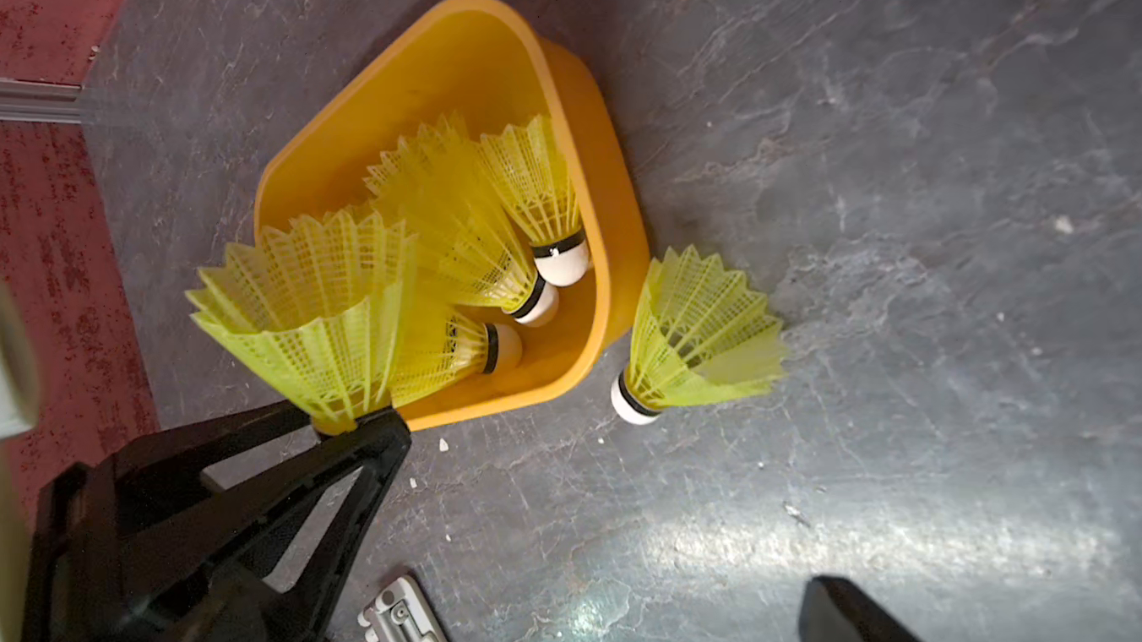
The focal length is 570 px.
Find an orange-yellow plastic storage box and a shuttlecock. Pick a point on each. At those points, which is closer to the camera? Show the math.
Orange-yellow plastic storage box: at (468, 62), depth ~ 27.9 cm
Shuttlecock: at (704, 340), depth ~ 22.2 cm
Compare the depths: 22.2 < 27.9
Answer: shuttlecock
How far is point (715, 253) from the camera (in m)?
0.25
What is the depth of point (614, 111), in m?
0.27
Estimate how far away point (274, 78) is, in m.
0.44
